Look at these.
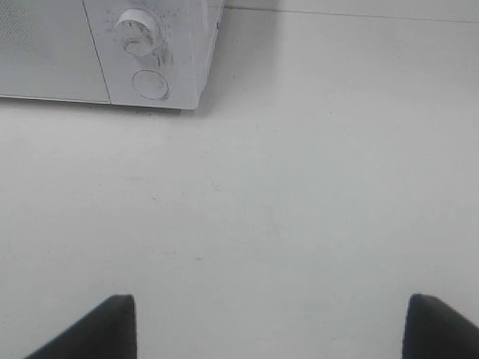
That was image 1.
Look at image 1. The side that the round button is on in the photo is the left.
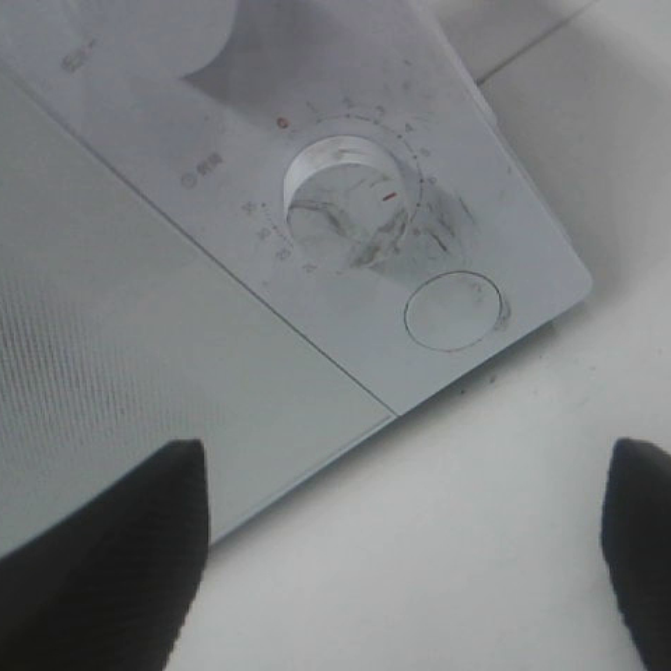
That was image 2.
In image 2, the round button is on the right.
